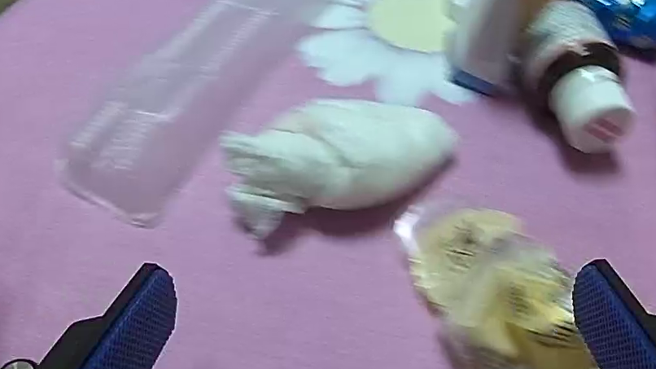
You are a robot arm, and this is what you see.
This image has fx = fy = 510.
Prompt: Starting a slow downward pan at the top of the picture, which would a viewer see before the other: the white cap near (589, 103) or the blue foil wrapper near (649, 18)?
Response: the blue foil wrapper

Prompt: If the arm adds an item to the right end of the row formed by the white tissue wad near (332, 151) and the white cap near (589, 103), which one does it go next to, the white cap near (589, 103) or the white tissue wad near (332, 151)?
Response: the white cap

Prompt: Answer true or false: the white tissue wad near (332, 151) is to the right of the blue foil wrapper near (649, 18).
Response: false

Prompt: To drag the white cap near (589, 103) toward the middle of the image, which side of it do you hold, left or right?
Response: left

